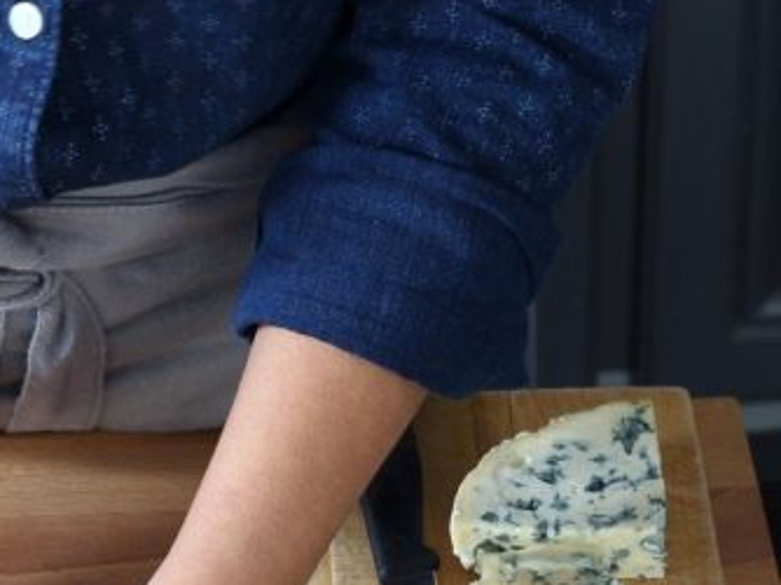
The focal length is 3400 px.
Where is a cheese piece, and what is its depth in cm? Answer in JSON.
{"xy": [567, 499], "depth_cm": 131.9}
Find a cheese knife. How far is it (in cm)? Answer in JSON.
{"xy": [408, 583], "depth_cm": 129.8}
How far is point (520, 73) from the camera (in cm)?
125.0
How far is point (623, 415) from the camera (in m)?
1.36
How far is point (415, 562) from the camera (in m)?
1.30
